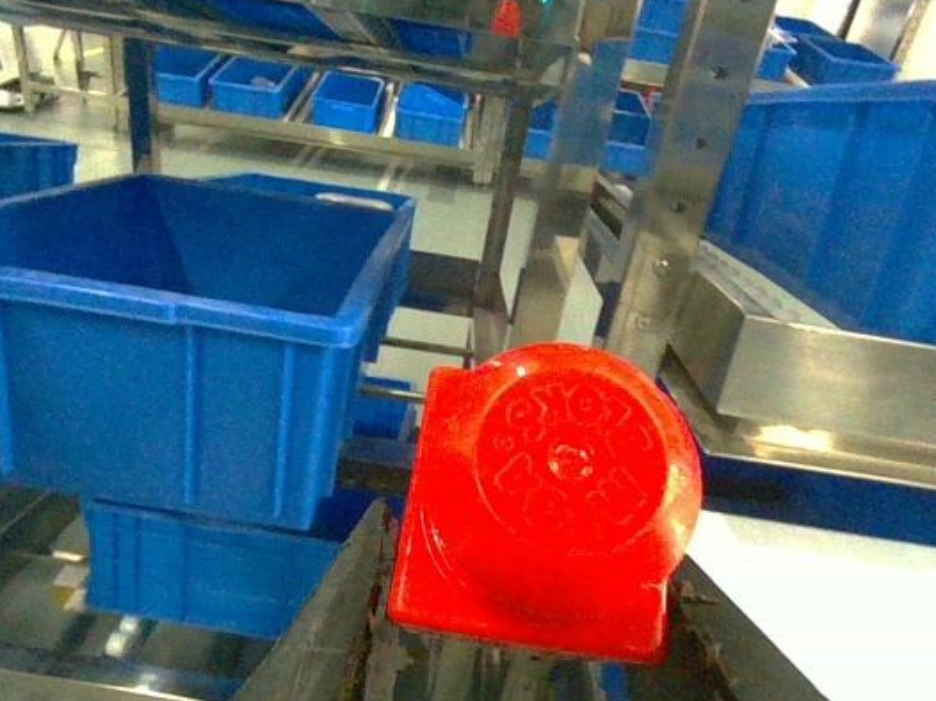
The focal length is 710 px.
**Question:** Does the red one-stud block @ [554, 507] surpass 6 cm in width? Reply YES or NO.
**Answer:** NO.

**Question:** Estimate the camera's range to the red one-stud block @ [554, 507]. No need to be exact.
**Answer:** Close to 7 cm.

